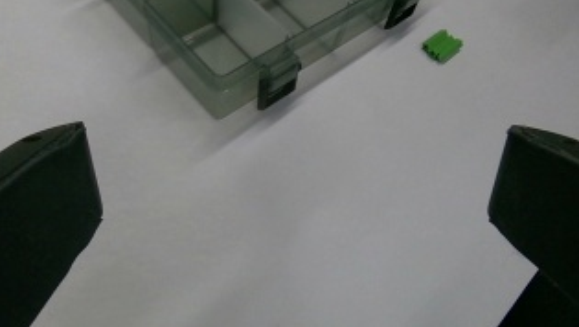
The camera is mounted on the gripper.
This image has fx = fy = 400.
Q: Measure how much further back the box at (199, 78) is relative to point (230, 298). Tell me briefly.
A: The box at (199, 78) sits 30 mm further back.
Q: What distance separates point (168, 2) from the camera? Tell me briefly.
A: Point (168, 2) sits about 219 mm away.
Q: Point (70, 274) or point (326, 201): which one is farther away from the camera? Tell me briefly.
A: My answer is point (326, 201).
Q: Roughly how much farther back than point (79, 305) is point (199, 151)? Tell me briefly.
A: Close to 47 mm.
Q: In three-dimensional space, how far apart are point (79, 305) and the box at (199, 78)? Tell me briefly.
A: Close to 125 mm.
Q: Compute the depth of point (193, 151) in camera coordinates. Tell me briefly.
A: I'd estimate 216 mm.
